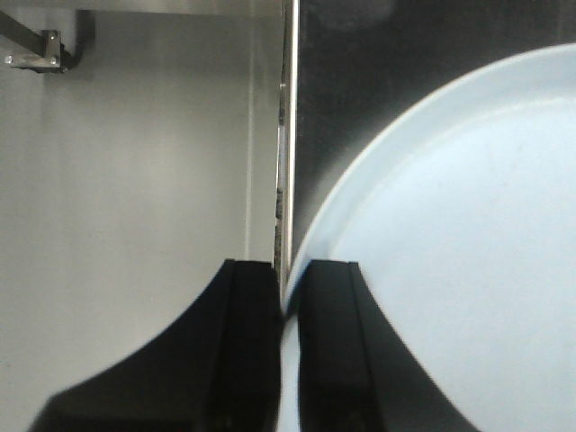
How far does the camera sit from point (201, 153)? Tell me briefly.
Roughly 0.925 meters from the viewpoint.
Please give distance of point (188, 123) from point (372, 310). Tell me briefly.
0.872 meters
Estimate how far from the lens point (317, 268) is. Tell me briefly.
The camera is 0.115 meters from point (317, 268).
What depth would a depth sensor at the camera report for point (73, 319)? Tell me briefly.
Its depth is about 0.926 meters.
What depth would a depth sensor at the camera report for point (188, 123)? Tell me briefly.
The depth is 0.928 meters.
Given point (372, 310) and point (131, 184), return the one closer to the camera. Tell me briefly.
Point (372, 310) is closer.
